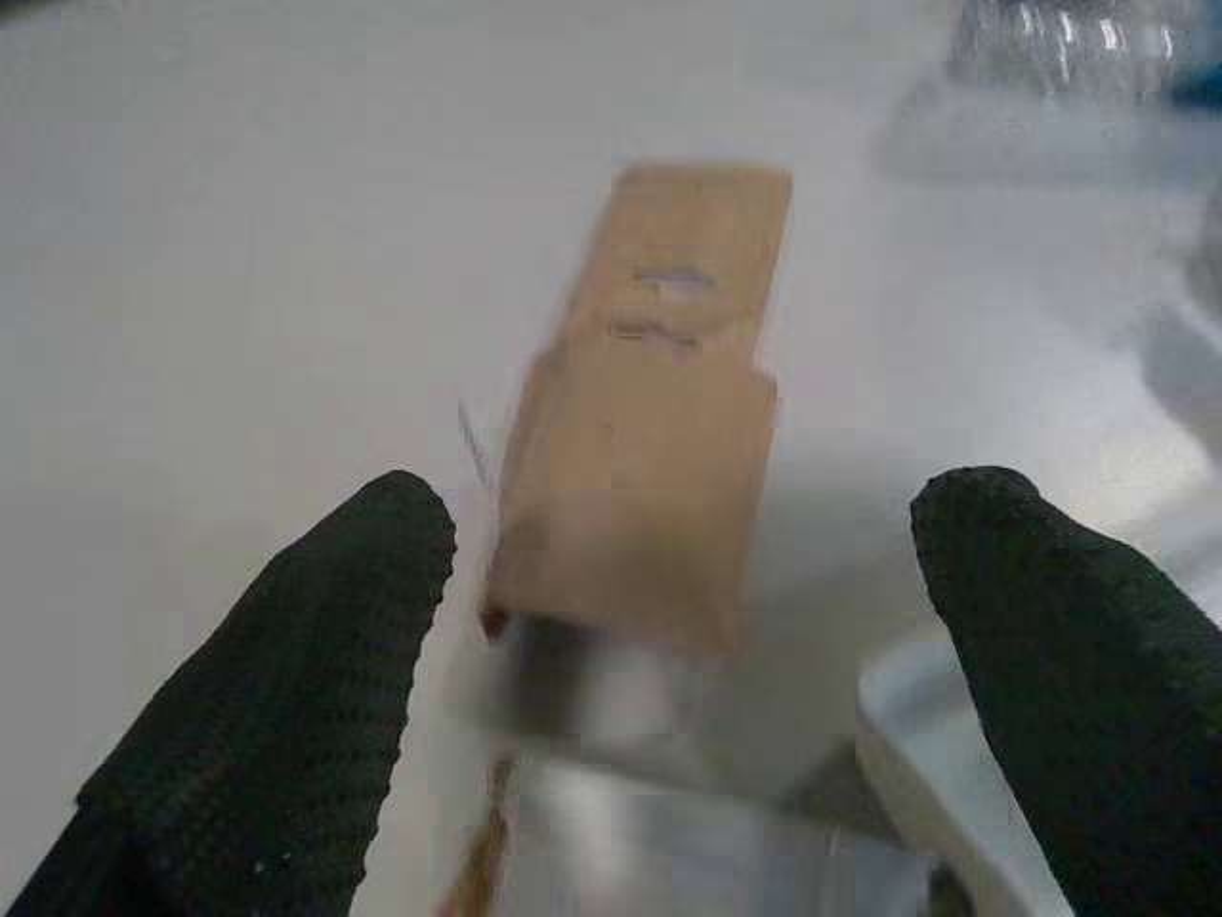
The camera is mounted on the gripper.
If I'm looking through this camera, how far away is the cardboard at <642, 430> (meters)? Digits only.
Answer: 0.188
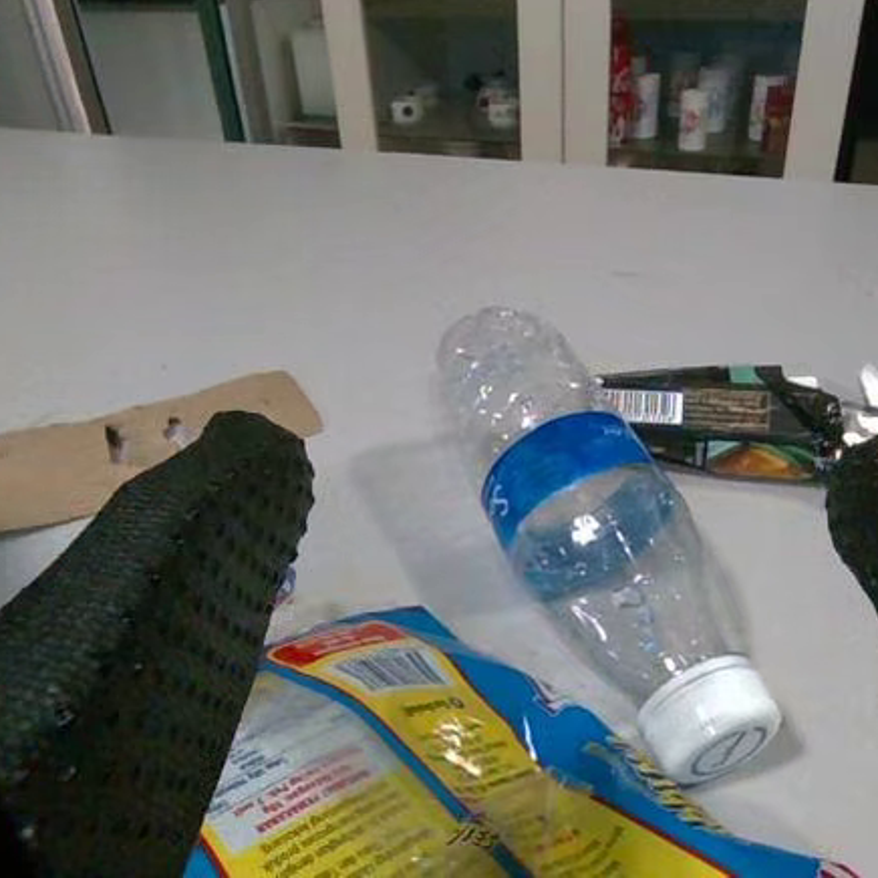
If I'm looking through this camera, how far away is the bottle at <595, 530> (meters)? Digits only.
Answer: 0.201
